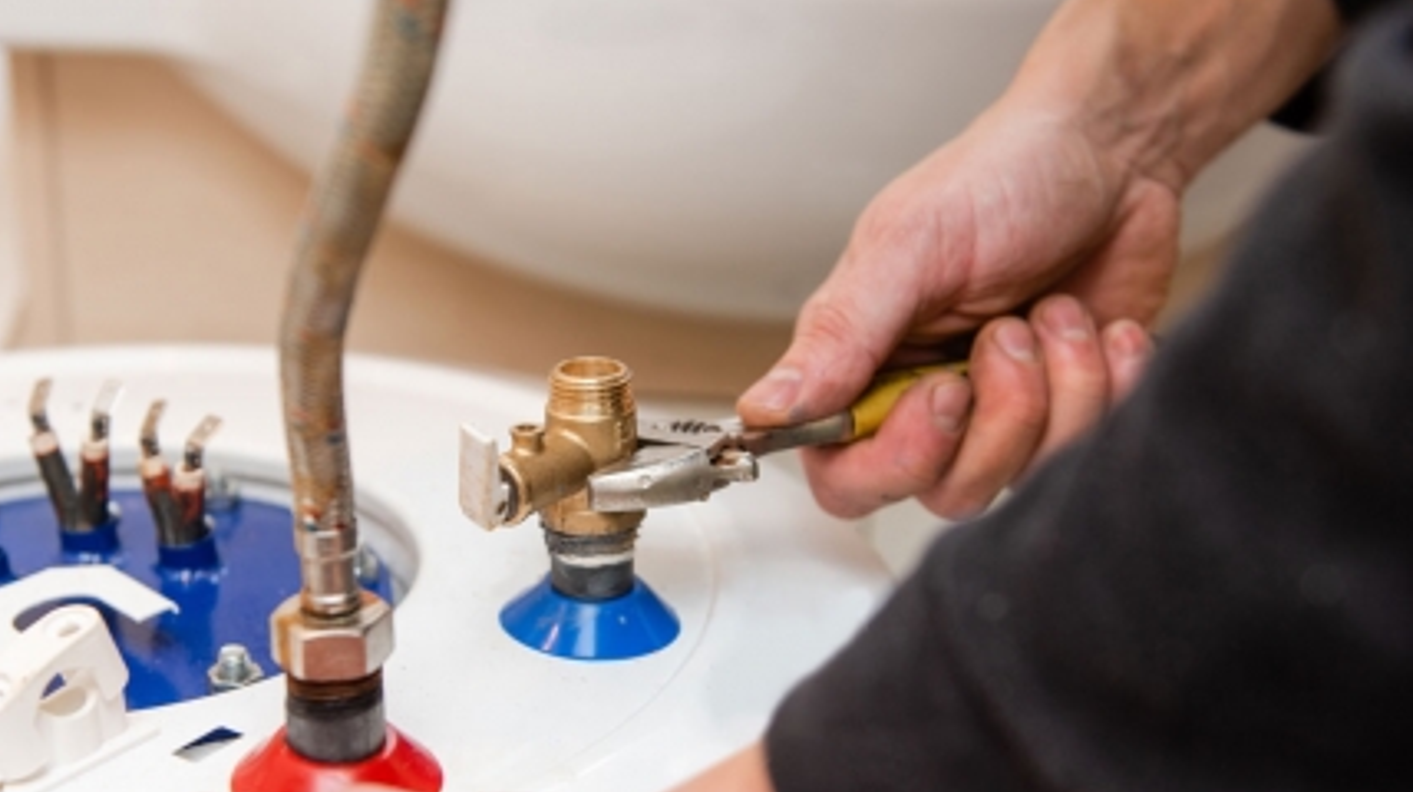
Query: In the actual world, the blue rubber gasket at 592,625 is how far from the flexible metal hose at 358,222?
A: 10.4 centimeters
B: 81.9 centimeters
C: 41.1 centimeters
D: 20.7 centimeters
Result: D
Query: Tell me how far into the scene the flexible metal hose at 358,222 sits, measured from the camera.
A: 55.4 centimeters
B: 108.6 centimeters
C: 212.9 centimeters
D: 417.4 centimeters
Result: A
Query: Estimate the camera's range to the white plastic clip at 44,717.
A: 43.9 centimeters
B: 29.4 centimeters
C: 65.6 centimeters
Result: C
